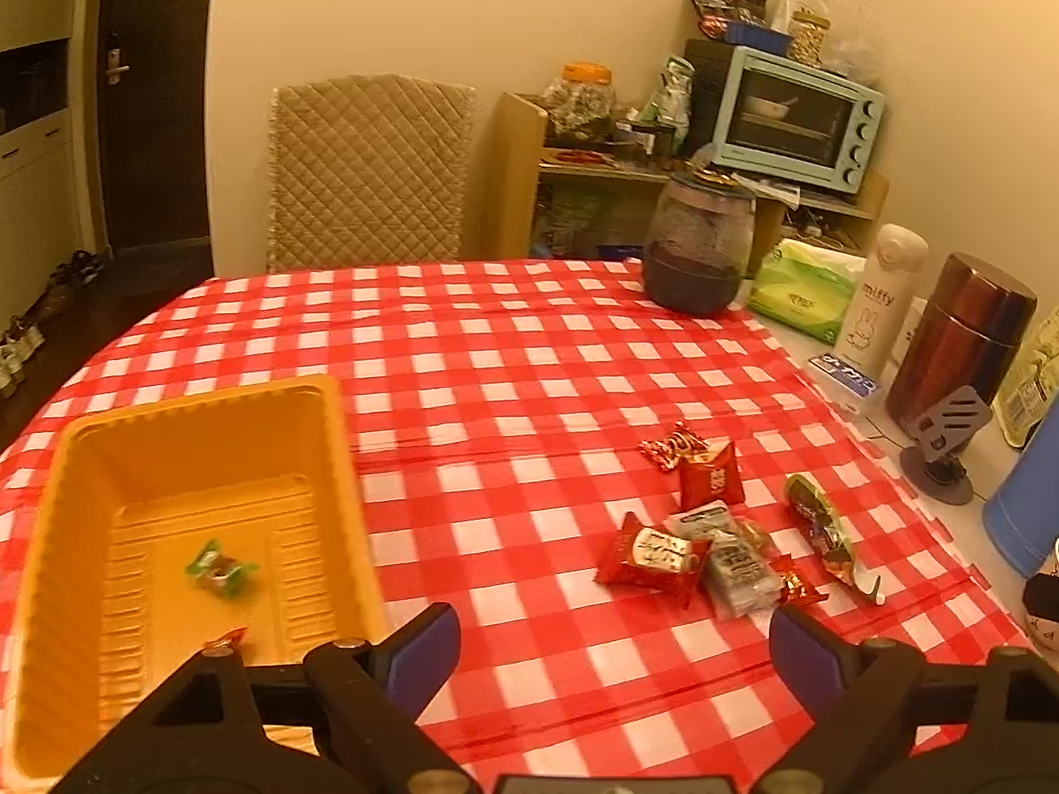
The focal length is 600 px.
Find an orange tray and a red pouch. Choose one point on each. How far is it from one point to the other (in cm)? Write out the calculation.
Orange tray: pixel (252, 470), depth ~ 37.7 cm
Red pouch: pixel (642, 554), depth ~ 37.1 cm
Offset across the image ~ 28.2 cm
Depth offset = 37.7 - 37.1 = 0.6 cm
Straight-line distance = sqrt(offset across the image**2 + depth offset**2) = sqrt(28.2**2 + 0.6**2) = 28.2 cm
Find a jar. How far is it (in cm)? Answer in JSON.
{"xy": [701, 229], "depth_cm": 65.5}
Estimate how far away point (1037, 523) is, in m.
0.447
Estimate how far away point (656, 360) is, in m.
0.615
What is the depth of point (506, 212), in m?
1.265
